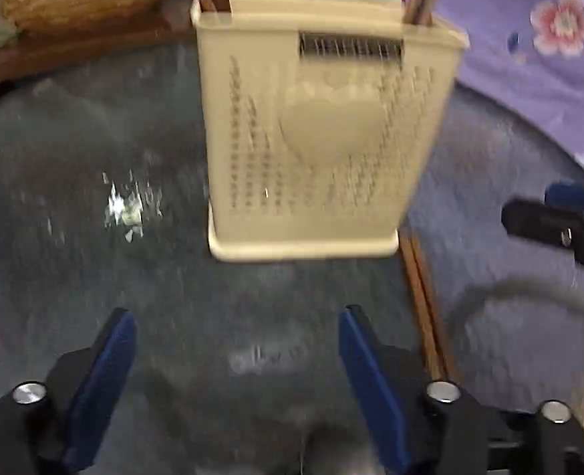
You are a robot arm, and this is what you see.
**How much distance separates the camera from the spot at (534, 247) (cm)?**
about 31.3 cm

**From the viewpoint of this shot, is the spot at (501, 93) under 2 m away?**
yes

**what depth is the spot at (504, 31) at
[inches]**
about 28.9 in

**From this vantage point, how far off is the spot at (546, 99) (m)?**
about 0.632 m

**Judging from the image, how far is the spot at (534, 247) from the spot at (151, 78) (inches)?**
about 18.9 in

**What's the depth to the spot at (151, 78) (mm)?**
about 481 mm

